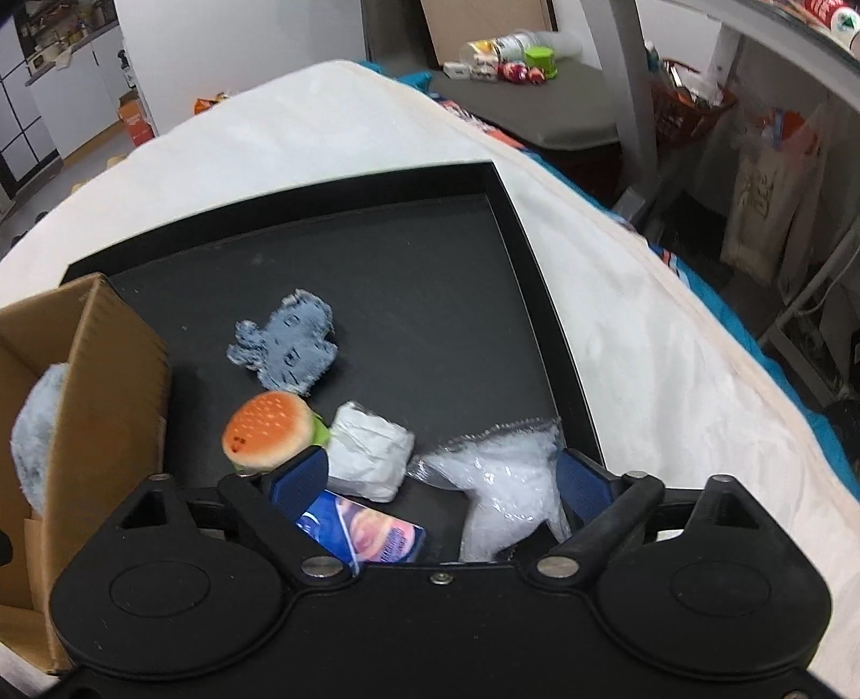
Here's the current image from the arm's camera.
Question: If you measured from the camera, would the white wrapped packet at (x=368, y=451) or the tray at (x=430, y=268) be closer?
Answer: the white wrapped packet

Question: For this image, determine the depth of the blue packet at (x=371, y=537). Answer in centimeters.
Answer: ~16.2 cm

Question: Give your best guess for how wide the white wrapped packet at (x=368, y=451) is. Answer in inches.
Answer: ~1.5 in

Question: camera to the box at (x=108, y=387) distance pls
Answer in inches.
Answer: ~5.7 in

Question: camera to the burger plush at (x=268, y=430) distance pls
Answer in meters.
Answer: ~0.171 m

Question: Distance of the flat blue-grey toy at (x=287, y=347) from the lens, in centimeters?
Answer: ~21.2 cm

